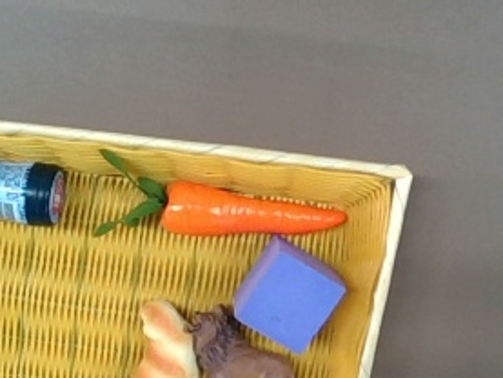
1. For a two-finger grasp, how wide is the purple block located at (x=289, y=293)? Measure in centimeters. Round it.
7
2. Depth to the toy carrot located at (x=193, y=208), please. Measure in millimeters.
535
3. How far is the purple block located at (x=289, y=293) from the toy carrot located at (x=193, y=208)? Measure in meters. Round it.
0.10
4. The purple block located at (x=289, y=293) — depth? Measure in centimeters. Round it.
53
